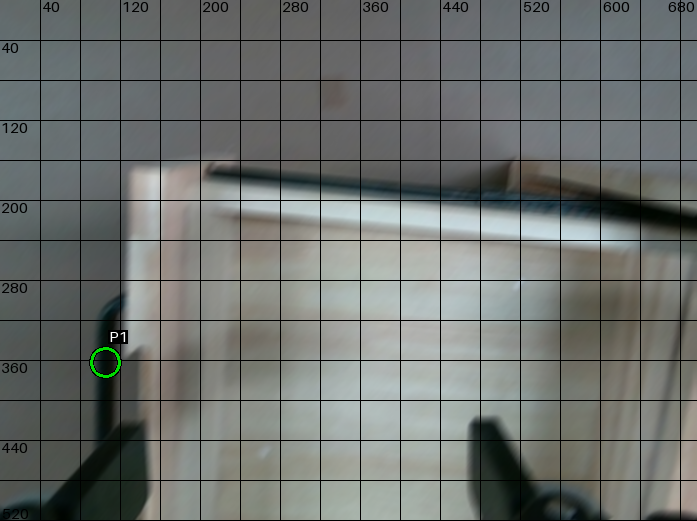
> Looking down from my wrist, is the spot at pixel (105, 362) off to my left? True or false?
true
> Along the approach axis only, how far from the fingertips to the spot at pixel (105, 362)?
14.6 cm
